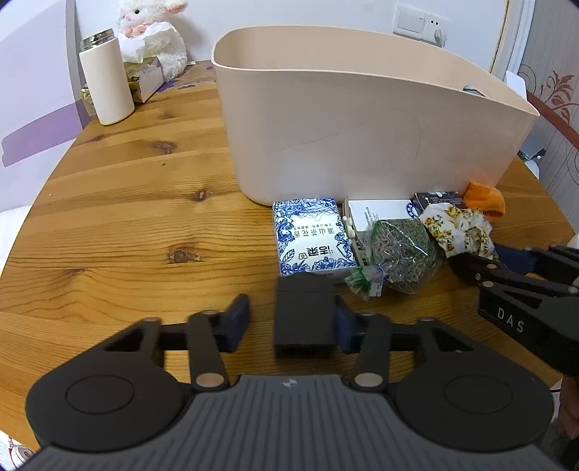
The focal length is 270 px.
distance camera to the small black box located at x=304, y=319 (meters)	0.13
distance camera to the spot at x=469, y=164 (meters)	0.20
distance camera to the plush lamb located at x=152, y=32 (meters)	0.35
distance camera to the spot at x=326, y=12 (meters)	0.47
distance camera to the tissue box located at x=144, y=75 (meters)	0.35
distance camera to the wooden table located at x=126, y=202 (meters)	0.23
